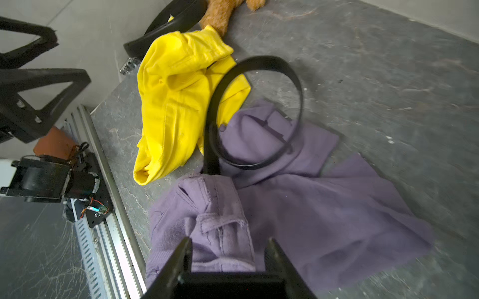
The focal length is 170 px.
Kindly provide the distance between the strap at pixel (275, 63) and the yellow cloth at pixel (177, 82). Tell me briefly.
Roughly 22.6cm in a straight line.
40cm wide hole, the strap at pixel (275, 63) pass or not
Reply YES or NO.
YES
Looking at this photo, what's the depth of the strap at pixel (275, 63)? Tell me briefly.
About 38.2cm.
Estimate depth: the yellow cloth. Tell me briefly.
About 38.0cm from the camera.
